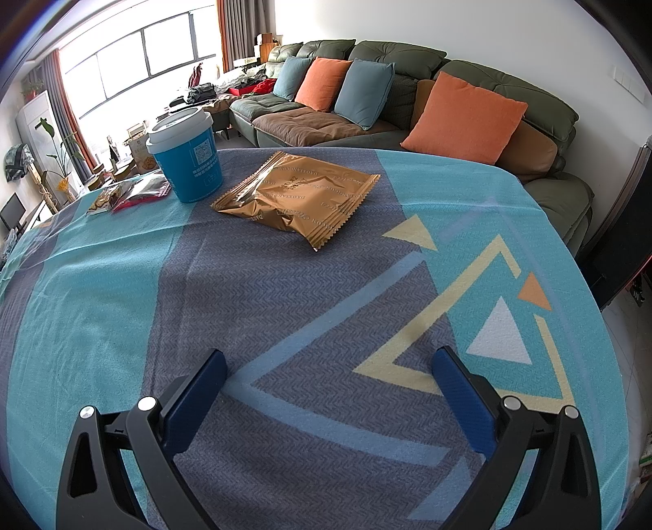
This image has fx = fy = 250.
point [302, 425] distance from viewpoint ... 96 millimeters
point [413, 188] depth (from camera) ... 196 millimeters
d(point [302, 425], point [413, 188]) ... 194 millimeters
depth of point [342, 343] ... 119 millimeters
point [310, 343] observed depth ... 120 millimeters
